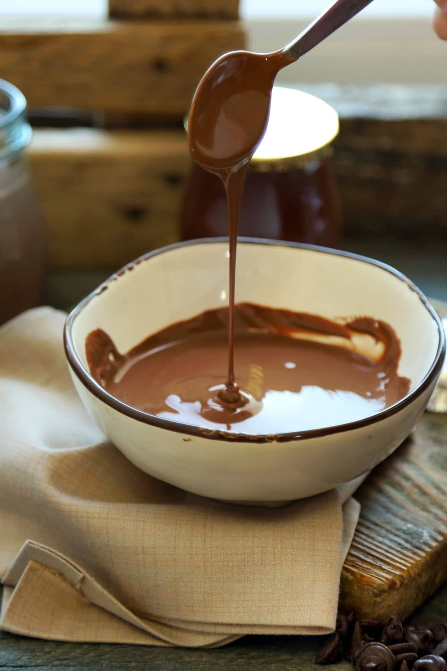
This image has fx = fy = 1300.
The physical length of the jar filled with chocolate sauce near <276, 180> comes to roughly 8.6 centimeters.
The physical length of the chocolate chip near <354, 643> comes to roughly 1.4 centimeters.
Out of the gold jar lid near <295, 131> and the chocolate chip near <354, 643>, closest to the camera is the chocolate chip.
